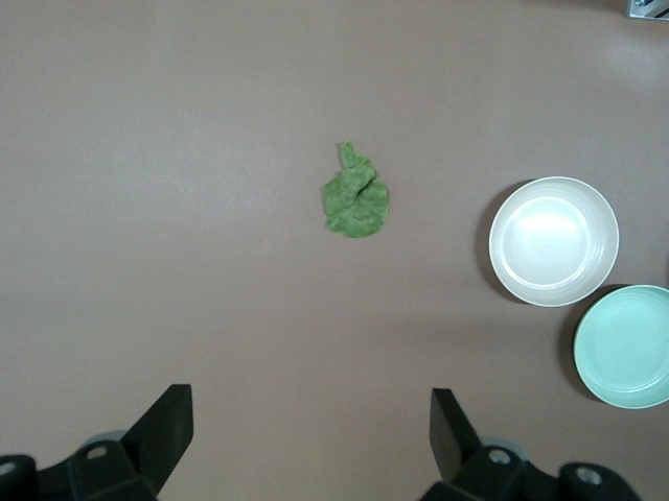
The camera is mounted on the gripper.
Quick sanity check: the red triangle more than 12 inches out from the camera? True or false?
I don't see a red triangle.

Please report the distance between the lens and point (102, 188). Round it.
25 inches

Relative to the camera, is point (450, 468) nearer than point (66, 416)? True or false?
true

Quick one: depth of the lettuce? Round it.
24 inches

